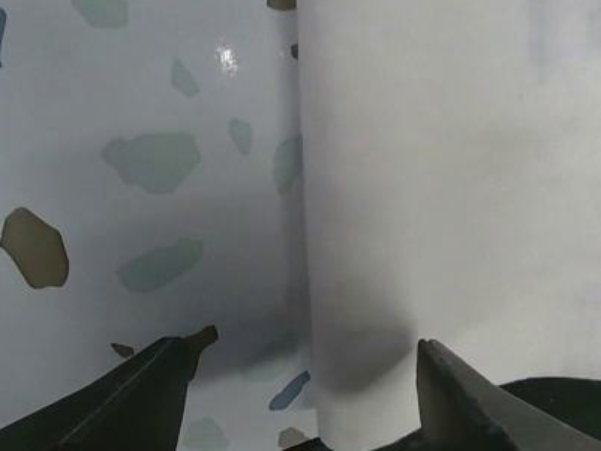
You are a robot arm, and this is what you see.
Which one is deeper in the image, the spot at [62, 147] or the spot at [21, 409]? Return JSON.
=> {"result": "spot at [21, 409]"}
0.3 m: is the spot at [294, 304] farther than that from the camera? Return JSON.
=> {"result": false}
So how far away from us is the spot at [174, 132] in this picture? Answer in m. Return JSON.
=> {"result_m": 0.127}
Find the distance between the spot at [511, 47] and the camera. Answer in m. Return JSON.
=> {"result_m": 0.138}
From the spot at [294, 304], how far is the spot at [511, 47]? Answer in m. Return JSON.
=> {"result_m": 0.084}
